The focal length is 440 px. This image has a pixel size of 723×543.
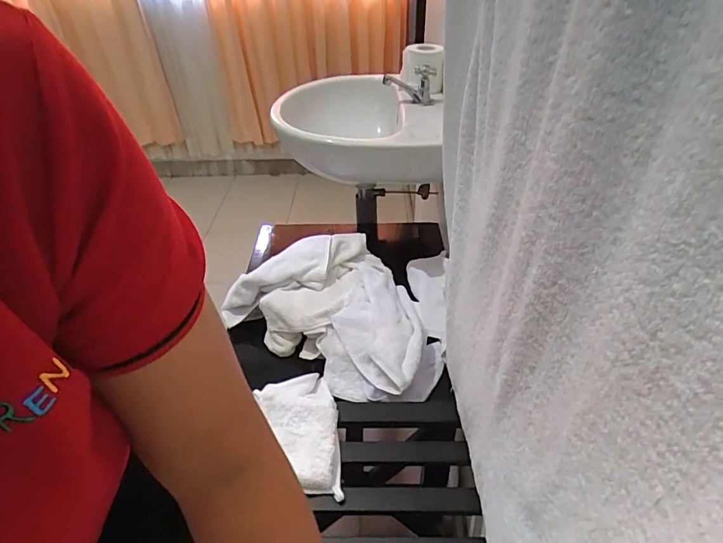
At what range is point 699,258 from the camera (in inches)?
7.50

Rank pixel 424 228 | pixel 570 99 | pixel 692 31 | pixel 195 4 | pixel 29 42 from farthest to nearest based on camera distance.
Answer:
pixel 195 4 → pixel 424 228 → pixel 570 99 → pixel 692 31 → pixel 29 42

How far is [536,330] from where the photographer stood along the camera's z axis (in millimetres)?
361

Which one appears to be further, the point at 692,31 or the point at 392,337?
the point at 392,337

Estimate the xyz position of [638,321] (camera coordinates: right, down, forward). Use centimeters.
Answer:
(14.7, 2.6, 23.3)

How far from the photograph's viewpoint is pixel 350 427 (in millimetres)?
691

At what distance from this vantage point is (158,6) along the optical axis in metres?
2.116

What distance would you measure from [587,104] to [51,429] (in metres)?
0.316

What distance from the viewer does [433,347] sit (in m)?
0.859

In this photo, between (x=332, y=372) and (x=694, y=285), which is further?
(x=332, y=372)

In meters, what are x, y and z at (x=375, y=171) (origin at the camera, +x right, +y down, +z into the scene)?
(0.030, -0.208, 0.913)

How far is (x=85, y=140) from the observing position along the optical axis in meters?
0.175

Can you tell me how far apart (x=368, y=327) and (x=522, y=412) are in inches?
16.47

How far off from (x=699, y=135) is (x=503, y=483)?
39.1cm

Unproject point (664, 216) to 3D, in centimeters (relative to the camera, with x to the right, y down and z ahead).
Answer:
(14.5, -2.6, 21.0)

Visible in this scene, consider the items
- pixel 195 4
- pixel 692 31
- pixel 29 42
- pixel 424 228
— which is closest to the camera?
pixel 29 42

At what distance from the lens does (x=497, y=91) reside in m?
0.449

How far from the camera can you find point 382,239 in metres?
1.337

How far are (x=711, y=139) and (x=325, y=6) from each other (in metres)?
2.342

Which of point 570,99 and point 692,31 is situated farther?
point 570,99

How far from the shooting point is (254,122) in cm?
235.0

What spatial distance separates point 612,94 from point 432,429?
55.0 centimetres

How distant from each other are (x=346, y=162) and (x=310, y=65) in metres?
1.580
